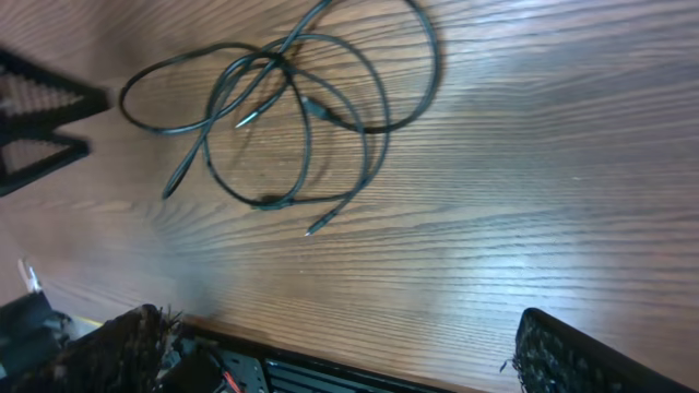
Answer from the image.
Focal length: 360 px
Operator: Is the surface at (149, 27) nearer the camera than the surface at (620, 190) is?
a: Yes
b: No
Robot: b
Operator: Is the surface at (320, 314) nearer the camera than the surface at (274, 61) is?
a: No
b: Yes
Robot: a
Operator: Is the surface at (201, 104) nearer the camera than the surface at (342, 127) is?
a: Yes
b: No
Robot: b
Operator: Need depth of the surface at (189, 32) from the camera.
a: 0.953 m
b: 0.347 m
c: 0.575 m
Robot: b
